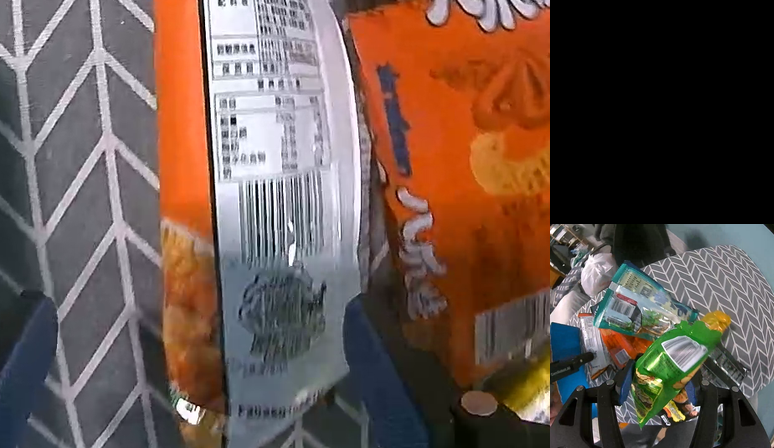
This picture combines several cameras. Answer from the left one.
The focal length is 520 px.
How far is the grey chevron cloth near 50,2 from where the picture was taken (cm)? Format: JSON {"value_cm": 13.9}
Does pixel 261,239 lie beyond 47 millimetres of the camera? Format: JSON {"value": true}
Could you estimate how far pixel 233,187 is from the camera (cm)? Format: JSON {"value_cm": 10.6}
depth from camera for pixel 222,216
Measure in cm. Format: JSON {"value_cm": 10.7}
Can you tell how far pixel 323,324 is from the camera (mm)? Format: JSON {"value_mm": 129}
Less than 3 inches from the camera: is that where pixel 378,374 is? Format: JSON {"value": false}
